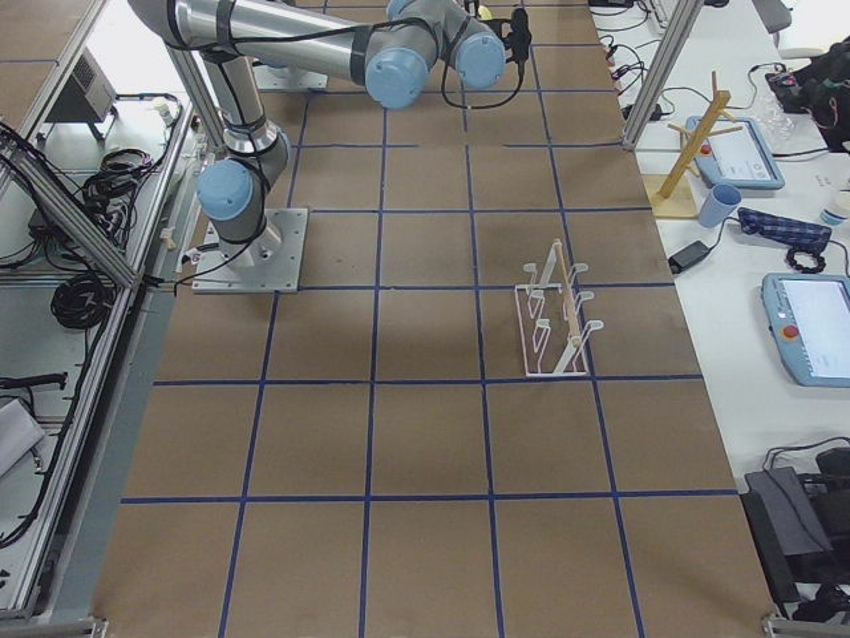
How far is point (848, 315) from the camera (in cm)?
118.6
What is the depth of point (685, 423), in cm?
100.8
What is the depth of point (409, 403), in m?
1.04
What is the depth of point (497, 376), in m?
1.07
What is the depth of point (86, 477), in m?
1.76
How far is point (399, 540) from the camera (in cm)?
90.9
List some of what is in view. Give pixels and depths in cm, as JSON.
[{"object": "black coiled cable", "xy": [79, 302], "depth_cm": 199.5}, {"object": "blue checkered cloth", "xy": [785, 230], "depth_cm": 130.5}, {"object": "blue cup on desk", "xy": [723, 198], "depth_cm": 131.1}, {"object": "aluminium frame post", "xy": [672, 52], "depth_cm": 114.4}, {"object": "wooden mug tree stand", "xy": [674, 196], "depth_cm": 139.9}, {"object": "grey control box", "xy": [90, 93], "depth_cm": 219.9}]
